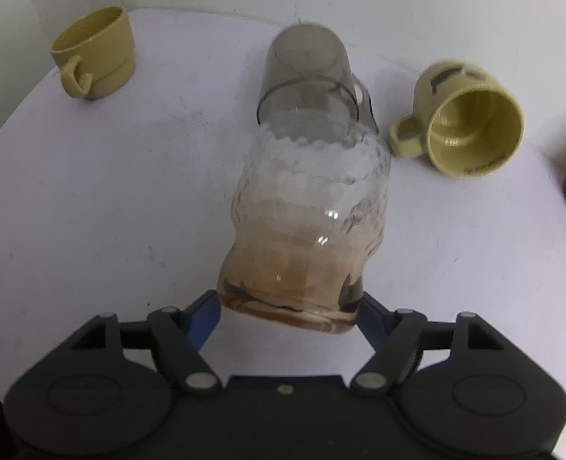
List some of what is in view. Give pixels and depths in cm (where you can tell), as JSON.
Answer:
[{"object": "grey translucent mug", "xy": [306, 64], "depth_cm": 17.5}, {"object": "dimpled clear glass cup", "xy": [309, 216]}, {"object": "white table", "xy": [103, 208], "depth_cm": 18.1}, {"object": "yellow mug", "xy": [470, 131], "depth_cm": 20.9}]

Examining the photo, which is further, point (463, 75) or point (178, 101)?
point (178, 101)

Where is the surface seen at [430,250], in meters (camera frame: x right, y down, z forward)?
(0.105, 0.014, 0.187)

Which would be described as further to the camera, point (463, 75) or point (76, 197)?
point (76, 197)

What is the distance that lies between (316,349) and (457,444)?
0.418 feet

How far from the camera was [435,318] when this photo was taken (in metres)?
0.168

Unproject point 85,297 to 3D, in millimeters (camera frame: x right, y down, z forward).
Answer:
(-130, 43, 155)

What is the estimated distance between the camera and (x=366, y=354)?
0.157 meters

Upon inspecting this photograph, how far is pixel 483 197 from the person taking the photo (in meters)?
0.212

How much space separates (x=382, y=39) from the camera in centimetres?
25.1

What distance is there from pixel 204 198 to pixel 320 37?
0.151 metres

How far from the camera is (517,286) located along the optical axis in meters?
0.181

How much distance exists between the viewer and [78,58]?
0.536 ft

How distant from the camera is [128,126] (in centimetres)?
21.3

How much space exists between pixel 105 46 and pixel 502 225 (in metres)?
0.381

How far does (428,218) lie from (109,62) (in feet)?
0.990

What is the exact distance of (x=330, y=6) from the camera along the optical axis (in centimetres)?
24.0

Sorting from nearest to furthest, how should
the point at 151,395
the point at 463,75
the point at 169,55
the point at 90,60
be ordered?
the point at 151,395, the point at 463,75, the point at 90,60, the point at 169,55
